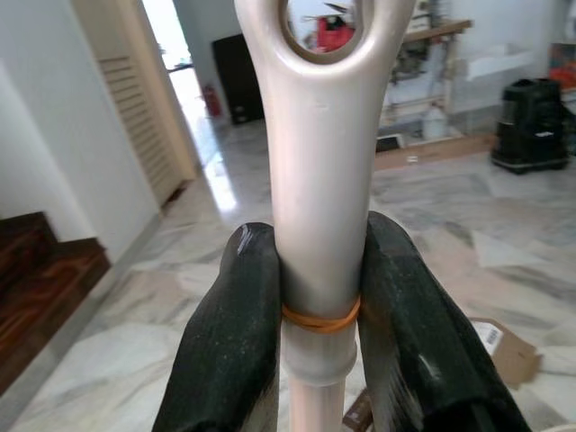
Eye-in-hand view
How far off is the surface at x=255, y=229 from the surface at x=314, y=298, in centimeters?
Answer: 2.1
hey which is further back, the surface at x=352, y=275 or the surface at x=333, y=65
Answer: surface at x=352, y=275
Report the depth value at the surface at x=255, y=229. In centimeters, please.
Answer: 8.8
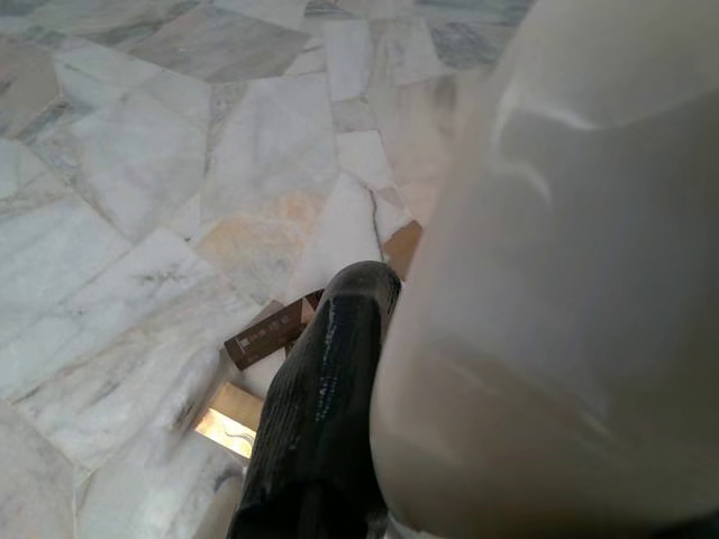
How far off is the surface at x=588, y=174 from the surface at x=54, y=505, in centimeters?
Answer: 85.4
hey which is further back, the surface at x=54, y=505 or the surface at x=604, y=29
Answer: surface at x=54, y=505
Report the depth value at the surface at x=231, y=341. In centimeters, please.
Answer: 74.1
